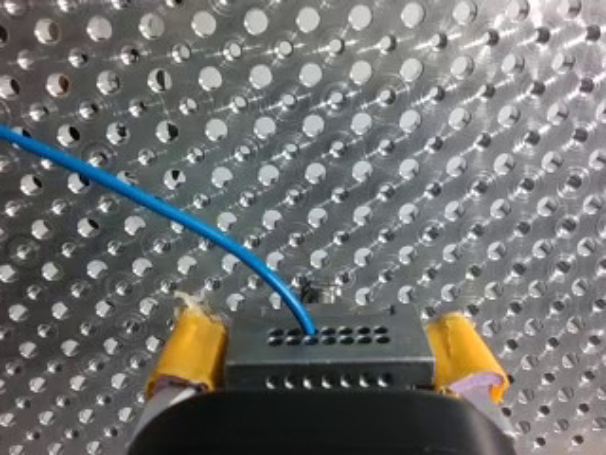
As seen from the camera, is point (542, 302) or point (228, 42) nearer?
point (228, 42)

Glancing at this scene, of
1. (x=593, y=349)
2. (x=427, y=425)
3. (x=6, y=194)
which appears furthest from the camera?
(x=593, y=349)

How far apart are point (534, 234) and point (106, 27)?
0.648 feet

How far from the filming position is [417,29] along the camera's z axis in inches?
8.79

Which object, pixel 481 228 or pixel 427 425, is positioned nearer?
pixel 427 425

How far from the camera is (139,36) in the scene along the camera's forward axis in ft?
0.737

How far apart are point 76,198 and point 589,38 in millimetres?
219

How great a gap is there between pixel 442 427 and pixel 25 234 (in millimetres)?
226

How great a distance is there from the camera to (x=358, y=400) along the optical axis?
0.264ft

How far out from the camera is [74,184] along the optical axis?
9.69 inches

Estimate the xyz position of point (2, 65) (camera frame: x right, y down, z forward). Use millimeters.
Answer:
(-117, -63, 229)

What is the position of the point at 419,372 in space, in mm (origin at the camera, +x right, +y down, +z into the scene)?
(23, 29, 112)

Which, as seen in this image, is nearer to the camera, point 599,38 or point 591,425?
point 599,38

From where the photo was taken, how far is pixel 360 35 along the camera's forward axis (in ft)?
0.735

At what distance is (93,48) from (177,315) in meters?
0.120

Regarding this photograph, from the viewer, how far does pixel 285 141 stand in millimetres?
239

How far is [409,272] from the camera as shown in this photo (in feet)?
0.849

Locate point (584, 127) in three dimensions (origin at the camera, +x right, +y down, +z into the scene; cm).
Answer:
(11.7, -4.1, 23.6)

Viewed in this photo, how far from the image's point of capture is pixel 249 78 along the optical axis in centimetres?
23.0

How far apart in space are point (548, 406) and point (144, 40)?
254 millimetres

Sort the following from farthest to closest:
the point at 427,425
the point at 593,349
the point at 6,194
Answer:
the point at 593,349 > the point at 6,194 > the point at 427,425

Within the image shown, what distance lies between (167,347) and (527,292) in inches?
7.74

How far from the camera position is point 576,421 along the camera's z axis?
0.288 metres
